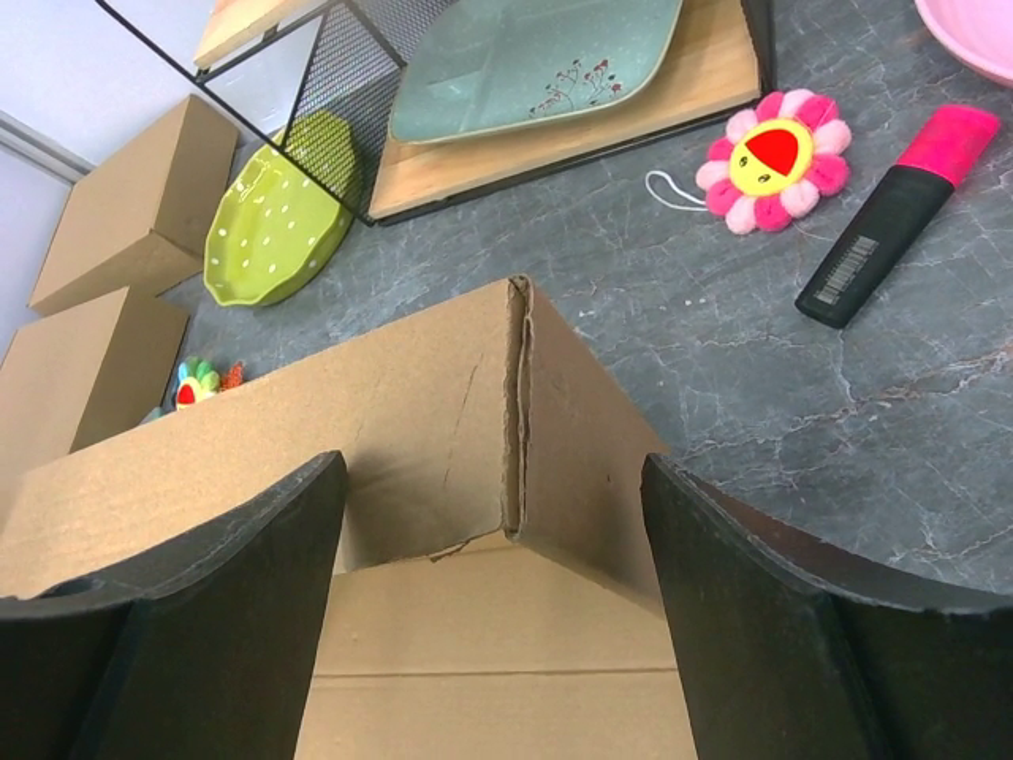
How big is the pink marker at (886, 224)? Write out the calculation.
Real size ≈ 10.7 cm
Endpoints: (812, 318), (978, 109)
Size in the image = √((978 − 812)² + (318 − 109)²) = 267 px
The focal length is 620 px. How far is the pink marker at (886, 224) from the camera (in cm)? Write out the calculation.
Depth = focal length × real size / size in the image = 620 × 10.7 / 267 = 24.8 cm
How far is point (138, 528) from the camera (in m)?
0.18
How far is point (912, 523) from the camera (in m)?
0.23
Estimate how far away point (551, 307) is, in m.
0.16
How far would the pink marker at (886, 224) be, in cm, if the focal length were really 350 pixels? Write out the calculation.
Depth = focal length × real size / size in the image = 350 × 10.7 / 267 = 14.0 cm
